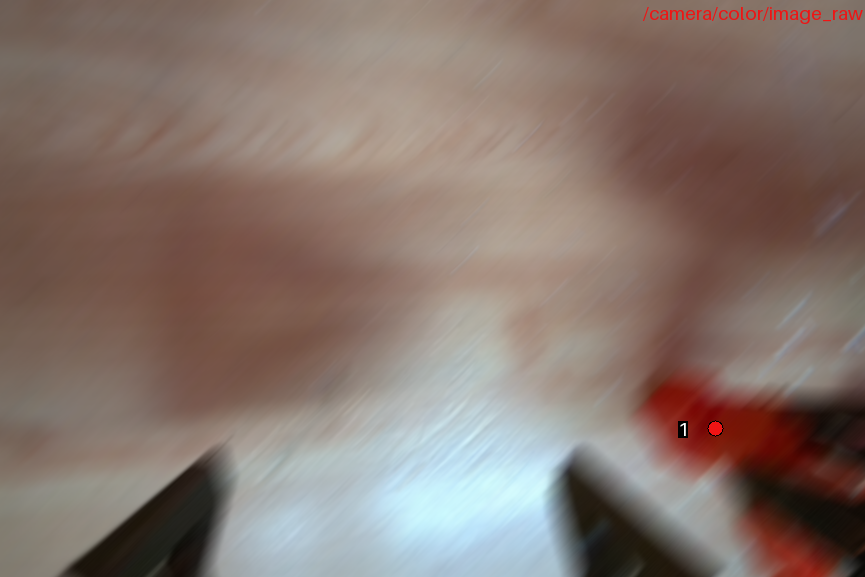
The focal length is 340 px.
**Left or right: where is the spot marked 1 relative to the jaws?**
right

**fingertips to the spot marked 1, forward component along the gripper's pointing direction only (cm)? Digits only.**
5

